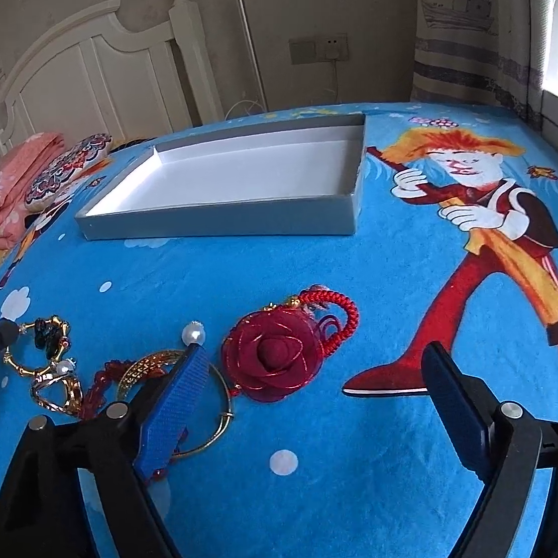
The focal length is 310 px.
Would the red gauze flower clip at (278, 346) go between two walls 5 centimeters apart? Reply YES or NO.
YES
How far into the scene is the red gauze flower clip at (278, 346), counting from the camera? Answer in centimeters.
Maybe 13.0 centimeters.
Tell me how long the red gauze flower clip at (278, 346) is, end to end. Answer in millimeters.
I make the red gauze flower clip at (278, 346) about 69 millimeters.
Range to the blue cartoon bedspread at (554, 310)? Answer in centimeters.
Close to 14.2 centimeters.
